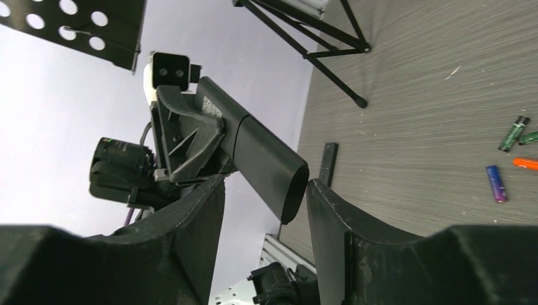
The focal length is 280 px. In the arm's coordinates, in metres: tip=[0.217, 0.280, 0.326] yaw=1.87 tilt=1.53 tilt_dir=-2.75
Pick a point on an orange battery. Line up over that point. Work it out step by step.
Orange battery: at (525, 164)
Going straight down, the gripper lands at: (275, 186)
Gap right in the picture ≈ 0.014 m
Gap up in the picture ≈ 0.084 m
Picture right, in the arm's axes = (cos(yaw), sin(yaw)) = (cos(1.87), sin(1.87)) = (-0.295, 0.956)
Picture up, in the arm's axes = (-sin(yaw), cos(yaw)) = (-0.956, -0.295)
Move = gap right · picture right + gap up · picture up = 0.014 · (-0.295, 0.956) + 0.084 · (-0.956, -0.295) = (-0.084, -0.011) m
Target = tip + move = (0.217, 0.280) + (-0.084, -0.011) = (0.133, 0.269) m
Length of the move = √((-0.084)² + (-0.011)²) = 0.085 m
Lined up already (within 0.02 m)? 0.085 ≥ 0.02, so no
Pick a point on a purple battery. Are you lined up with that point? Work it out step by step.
Purple battery: at (497, 187)
Going straight down, the gripper lands at: (275, 186)
Gap right in the picture ≈ -0.020 m (measured parallel to the ground, though from here the point appears right of the landing spot)
Gap up in the picture ≈ 0.072 m
Picture right, in the arm's axes = (cos(yaw), sin(yaw)) = (cos(1.87), sin(1.87)) = (-0.295, 0.956)
Picture up, in the arm's axes = (-sin(yaw), cos(yaw)) = (-0.956, -0.295)
Move = gap right · picture right + gap up · picture up = -0.020 · (-0.295, 0.956) + 0.072 · (-0.956, -0.295) = (-0.063, -0.040) m
Target = tip + move = (0.217, 0.280) + (-0.063, -0.040) = (0.154, 0.240) m
Length of the move = √((-0.063)² + (-0.040)²) = 0.075 m
Lined up (within 0.02 m)? 0.075 ≥ 0.02, so no
